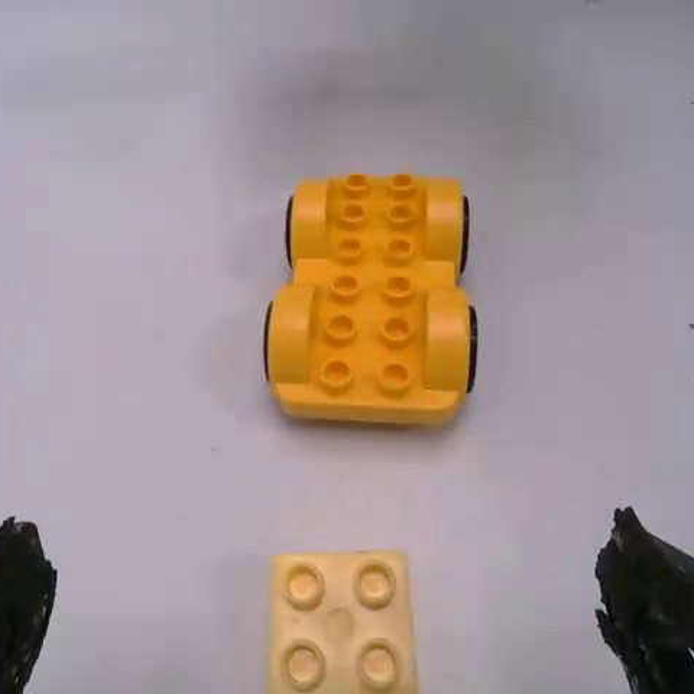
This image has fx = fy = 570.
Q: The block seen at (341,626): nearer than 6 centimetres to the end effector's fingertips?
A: Yes.
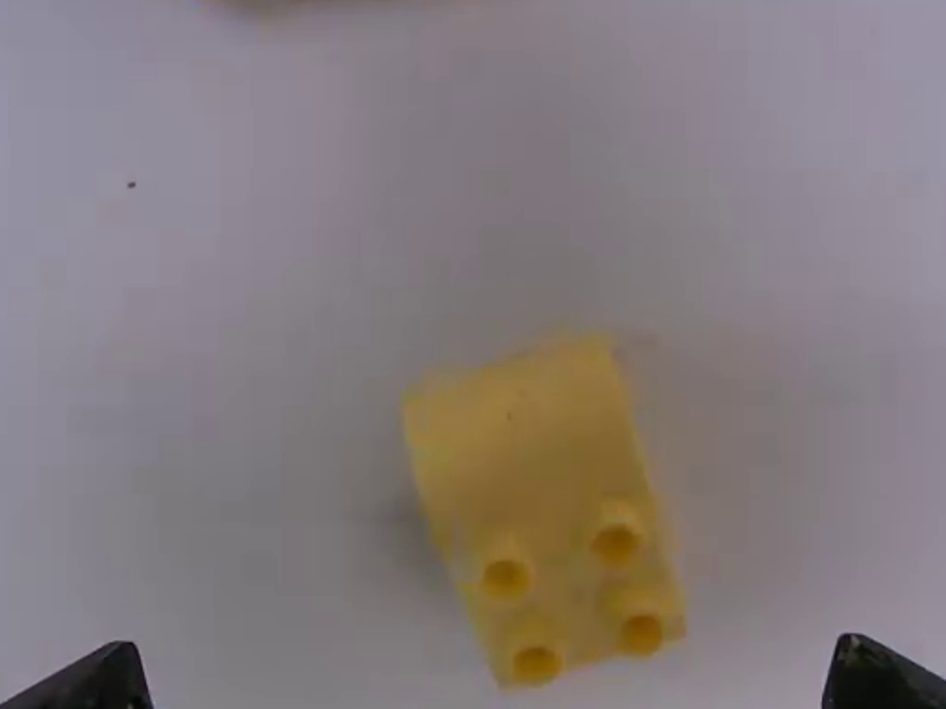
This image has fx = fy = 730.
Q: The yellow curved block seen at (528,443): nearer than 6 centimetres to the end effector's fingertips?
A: Yes.
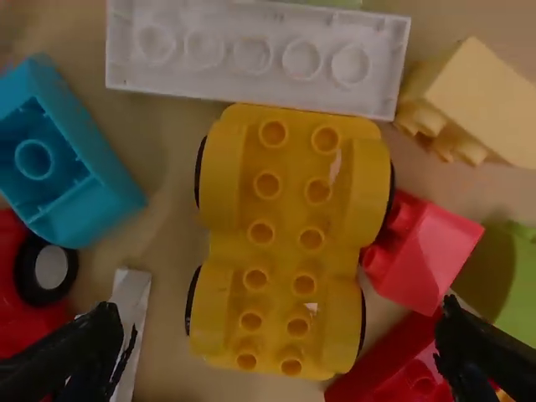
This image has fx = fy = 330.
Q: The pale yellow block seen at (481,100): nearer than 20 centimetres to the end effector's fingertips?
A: Yes.
